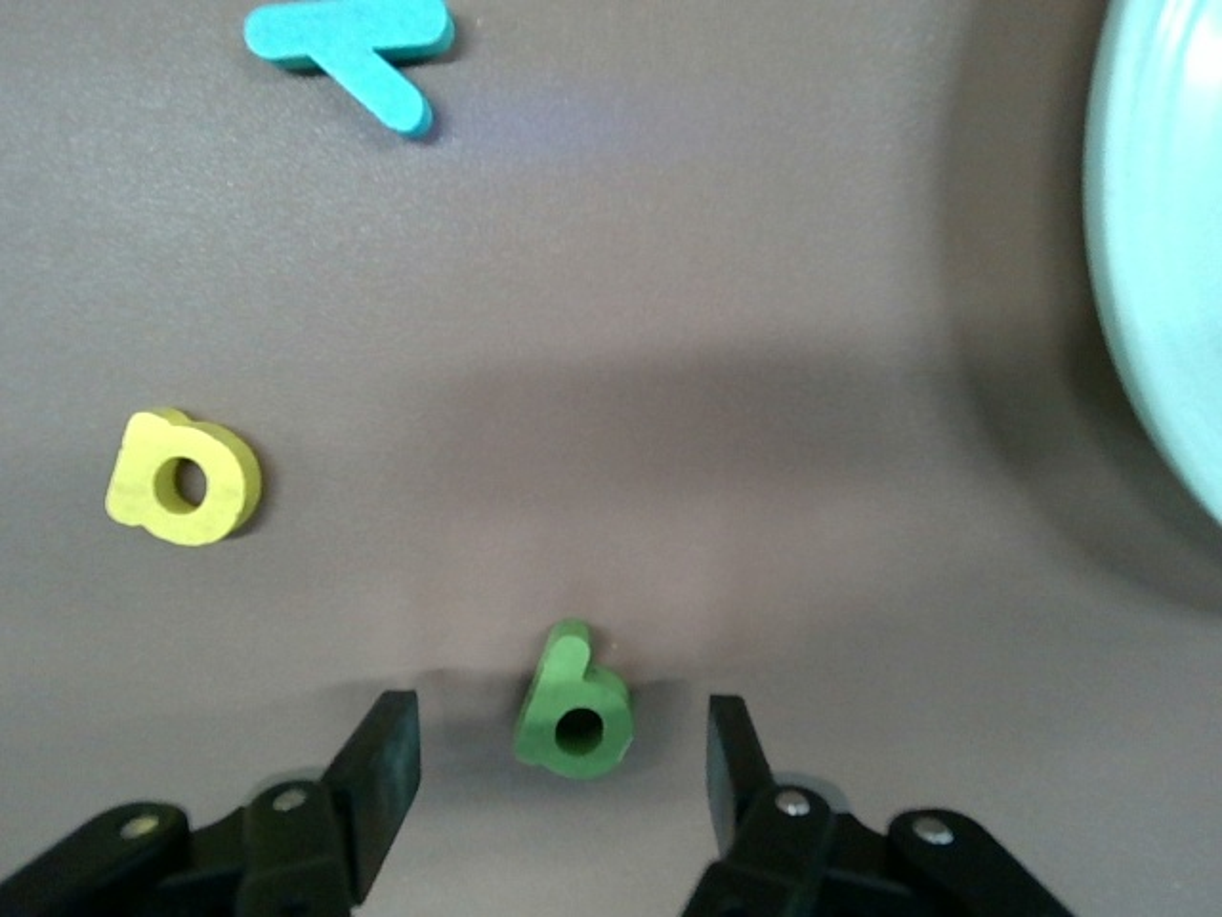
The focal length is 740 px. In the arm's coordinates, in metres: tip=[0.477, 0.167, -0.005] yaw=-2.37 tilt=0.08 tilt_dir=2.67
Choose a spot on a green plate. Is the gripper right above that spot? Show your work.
Green plate: pixel (1163, 289)
Spot straight below the gripper: (567, 730)
Gap right in the image ≈ 0.115 m
Gap up in the image ≈ 0.094 m
Image right, in the arm's axes = (cos(yaw), sin(yaw)) = (cos(-2.37), sin(-2.37)) = (-0.717, -0.697)
Image up, in the arm's axes = (-sin(yaw), cos(yaw)) = (0.697, -0.717)
Move = gap right × image right + gap up × image up = 0.115 × (-0.717, -0.697) + 0.094 × (0.697, -0.717) = (-0.017, -0.148) m
Goal = tip + move = (0.477, 0.167) + (-0.017, -0.148) = (0.460, 0.019) m
Distance to move = √((-0.017)² + (-0.148)²) = 0.149 m
Lined up (within 0.02 m)? 0.149 ≥ 0.02, so no
